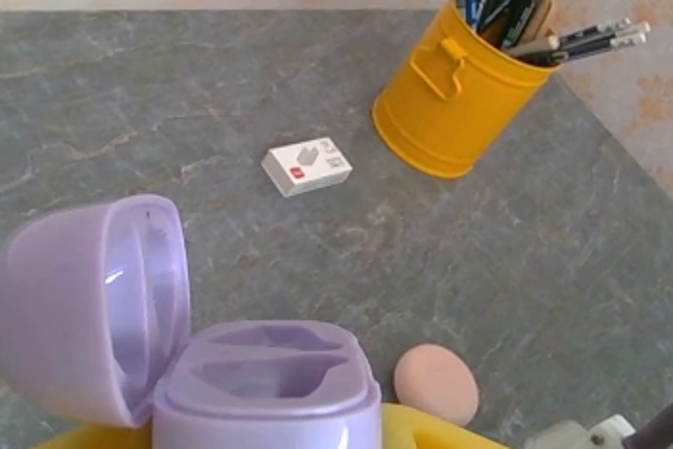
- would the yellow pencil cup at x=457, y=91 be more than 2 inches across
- yes
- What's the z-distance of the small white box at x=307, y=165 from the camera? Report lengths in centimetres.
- It's 49.6 centimetres away.
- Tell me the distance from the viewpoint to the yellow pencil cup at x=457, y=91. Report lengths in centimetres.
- About 51.2 centimetres.
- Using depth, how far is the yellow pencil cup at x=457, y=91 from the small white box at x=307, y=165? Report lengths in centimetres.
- About 11.6 centimetres apart.
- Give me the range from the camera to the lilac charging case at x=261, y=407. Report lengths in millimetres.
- Its depth is about 62 millimetres.
